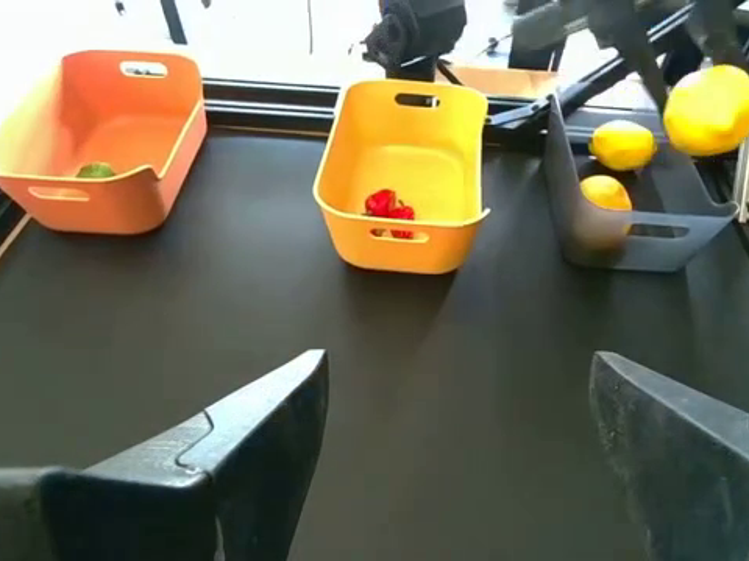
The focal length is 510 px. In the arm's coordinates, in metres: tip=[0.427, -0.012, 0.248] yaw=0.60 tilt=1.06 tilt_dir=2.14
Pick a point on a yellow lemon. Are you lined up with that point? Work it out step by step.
Yellow lemon: at (713, 103)
Where the gripper would land if it went straight down: below the image
Offset right in the image ≈ 0.184 m
Offset up in the image ≈ 0.241 m
Image right, in the arm's axes = (cos(yaw), sin(yaw)) = (cos(0.60), sin(0.60)) = (0.825, 0.565)
Image up, in the arm's axes = (-sin(yaw), cos(yaw)) = (-0.565, 0.825)
Move = offset right × image right + offset up × image up = 0.184 × (0.825, 0.565) + 0.241 × (-0.565, 0.825) = (0.016, 0.303) m
Target = tip + move = (0.427, -0.012) + (0.016, 0.303) = (0.443, 0.291) m
Length of the move = √(0.016² + 0.303²) = 0.303 m
Lined up (within 0.02 m)? 0.303 ≥ 0.02, so no
